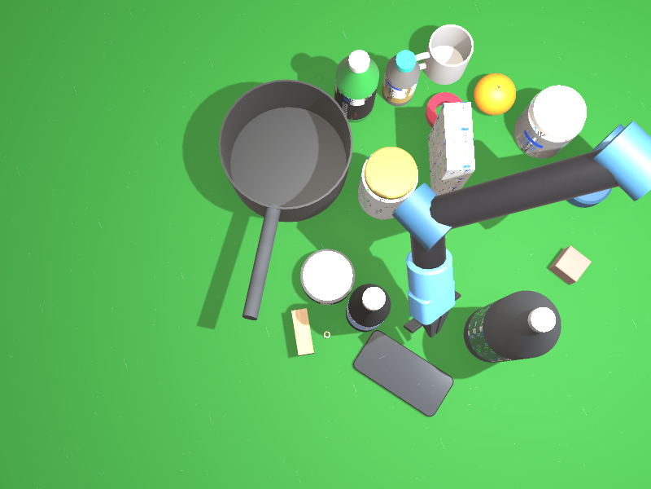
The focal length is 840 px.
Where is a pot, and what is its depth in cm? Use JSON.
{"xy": [284, 160], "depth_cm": 136.2}
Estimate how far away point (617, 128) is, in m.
1.17
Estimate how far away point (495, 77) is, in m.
1.33
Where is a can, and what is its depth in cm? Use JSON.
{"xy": [327, 276], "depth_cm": 130.1}
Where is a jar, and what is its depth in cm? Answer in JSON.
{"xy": [386, 182], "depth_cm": 120.6}
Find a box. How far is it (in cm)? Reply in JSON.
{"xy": [452, 147], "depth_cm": 119.3}
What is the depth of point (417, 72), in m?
1.28
